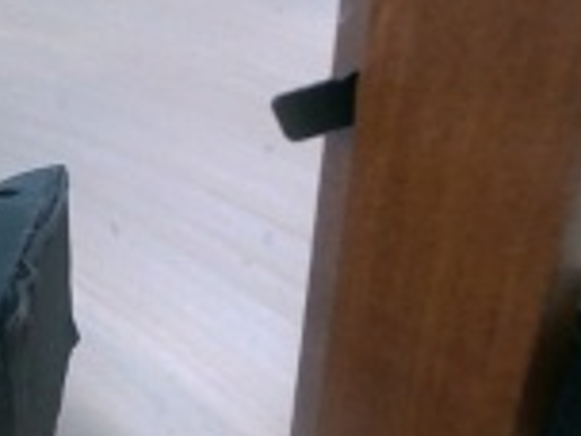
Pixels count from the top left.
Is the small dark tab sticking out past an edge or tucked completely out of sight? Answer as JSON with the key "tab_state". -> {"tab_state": "sticking out"}
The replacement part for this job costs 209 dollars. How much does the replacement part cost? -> 209 dollars
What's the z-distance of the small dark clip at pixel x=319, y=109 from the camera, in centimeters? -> 6.5
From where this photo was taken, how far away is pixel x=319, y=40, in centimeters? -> 6.8
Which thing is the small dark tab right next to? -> the brown, wood-look piece
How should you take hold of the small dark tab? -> Pinch its free end gently and move slowly so you don't bend it or knock anything nearby.
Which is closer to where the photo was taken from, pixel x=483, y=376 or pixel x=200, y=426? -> pixel x=483, y=376
